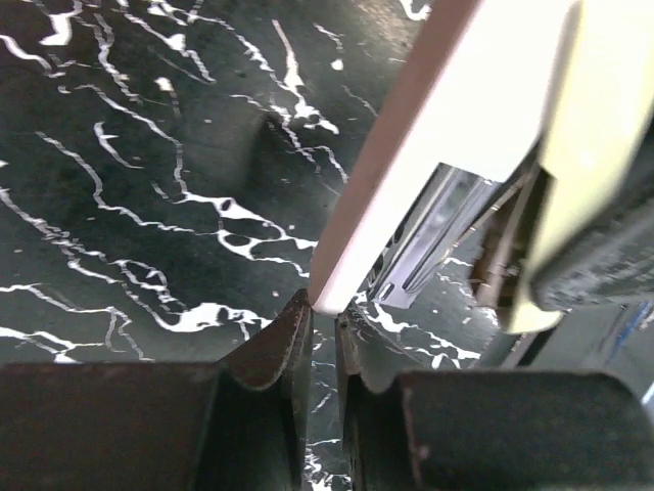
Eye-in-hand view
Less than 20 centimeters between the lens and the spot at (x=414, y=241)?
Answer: yes
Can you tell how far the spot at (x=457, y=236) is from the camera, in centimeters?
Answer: approx. 11.2 centimeters
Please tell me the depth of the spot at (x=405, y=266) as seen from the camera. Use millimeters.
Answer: approx. 118 millimeters
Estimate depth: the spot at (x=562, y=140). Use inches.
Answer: approx. 3.2 inches
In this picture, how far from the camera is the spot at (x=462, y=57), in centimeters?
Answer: approx. 7.1 centimeters
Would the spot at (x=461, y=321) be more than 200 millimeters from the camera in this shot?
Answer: yes
